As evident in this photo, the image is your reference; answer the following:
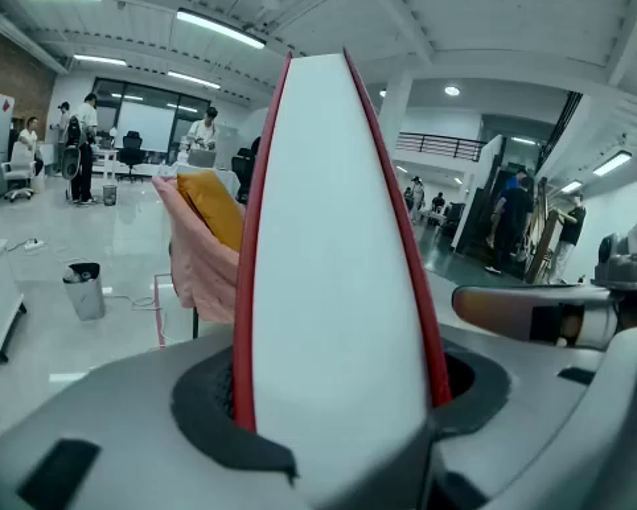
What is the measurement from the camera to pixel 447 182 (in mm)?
6700

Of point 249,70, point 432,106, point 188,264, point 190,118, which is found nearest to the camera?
point 188,264

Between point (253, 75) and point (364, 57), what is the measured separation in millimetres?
2725

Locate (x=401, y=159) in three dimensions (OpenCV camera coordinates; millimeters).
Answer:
(3511, -4073, 7415)

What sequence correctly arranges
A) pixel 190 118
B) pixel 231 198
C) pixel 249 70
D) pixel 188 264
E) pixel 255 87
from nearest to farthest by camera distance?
1. pixel 188 264
2. pixel 231 198
3. pixel 249 70
4. pixel 255 87
5. pixel 190 118

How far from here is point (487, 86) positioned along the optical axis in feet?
10.961

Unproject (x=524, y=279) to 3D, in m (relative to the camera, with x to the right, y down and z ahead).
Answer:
(3.695, 0.601, 2.577)

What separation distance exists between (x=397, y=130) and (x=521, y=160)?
673.7cm

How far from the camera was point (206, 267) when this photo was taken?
2.387ft

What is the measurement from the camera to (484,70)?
3.524ft

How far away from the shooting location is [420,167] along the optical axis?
7.110m

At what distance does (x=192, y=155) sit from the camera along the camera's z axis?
2.334m

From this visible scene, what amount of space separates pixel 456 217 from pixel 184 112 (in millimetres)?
8640

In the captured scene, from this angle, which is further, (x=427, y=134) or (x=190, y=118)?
(x=427, y=134)

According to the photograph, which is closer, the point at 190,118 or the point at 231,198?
the point at 231,198

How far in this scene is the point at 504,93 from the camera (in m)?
3.198

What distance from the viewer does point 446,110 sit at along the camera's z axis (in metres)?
5.653

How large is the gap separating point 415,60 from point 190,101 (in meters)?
6.022

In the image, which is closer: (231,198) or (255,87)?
(231,198)

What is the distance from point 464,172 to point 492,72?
253.77 inches

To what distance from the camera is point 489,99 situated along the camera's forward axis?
12.645 ft

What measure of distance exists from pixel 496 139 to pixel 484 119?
288.6 cm

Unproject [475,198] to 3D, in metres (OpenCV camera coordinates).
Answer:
(2.902, -0.975, 2.938)
